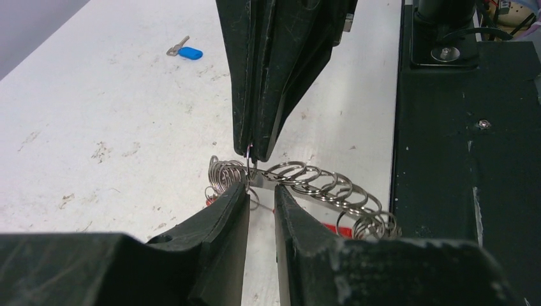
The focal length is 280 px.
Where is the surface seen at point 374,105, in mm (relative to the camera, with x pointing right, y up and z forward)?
(119, 57, 310)

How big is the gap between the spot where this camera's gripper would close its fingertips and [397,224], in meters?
0.149

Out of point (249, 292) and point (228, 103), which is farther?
point (228, 103)

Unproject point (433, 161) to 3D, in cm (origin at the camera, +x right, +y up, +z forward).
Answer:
(15.5, -0.5, 25.8)

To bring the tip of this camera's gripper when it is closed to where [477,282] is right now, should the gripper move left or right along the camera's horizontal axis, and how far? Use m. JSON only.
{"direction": "right", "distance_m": 0.028}

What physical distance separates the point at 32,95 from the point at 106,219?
34.2cm

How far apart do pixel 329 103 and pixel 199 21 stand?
1.050ft

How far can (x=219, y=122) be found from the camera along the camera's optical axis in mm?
344

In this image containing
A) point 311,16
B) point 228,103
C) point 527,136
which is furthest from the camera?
point 228,103

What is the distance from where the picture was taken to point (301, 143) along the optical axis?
0.987 ft

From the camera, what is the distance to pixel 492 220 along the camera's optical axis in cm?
21.9

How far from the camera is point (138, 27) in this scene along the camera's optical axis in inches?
21.16

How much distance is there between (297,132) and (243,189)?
0.625 ft

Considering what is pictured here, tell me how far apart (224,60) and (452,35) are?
301mm

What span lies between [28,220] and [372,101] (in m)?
0.422

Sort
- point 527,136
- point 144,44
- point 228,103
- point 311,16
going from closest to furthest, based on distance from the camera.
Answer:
1. point 311,16
2. point 527,136
3. point 228,103
4. point 144,44

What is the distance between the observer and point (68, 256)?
3.2cm

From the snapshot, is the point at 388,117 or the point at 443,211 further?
the point at 388,117

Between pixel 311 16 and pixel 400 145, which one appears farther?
pixel 400 145

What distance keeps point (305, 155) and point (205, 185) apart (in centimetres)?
11.2

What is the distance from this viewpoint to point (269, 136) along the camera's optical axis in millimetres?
134

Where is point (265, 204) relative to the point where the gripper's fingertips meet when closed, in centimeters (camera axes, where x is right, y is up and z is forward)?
(0.2, -3.0, 12.0)

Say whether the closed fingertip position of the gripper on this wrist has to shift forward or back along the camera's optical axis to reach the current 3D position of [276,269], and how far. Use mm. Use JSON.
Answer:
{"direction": "forward", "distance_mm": 84}

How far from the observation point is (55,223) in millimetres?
307

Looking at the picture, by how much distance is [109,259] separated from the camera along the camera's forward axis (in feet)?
0.104

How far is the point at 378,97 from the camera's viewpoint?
0.316 m

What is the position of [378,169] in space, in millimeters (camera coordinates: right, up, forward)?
(106, -12, 266)
